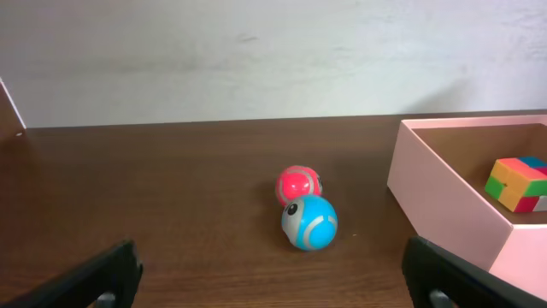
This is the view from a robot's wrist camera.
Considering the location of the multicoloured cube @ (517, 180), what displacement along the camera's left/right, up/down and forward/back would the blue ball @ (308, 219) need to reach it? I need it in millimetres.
Right: 260 mm, up: 32 mm, forward: 58 mm

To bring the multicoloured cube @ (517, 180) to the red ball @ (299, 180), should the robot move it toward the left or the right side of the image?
Left

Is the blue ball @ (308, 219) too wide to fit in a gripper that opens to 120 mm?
No

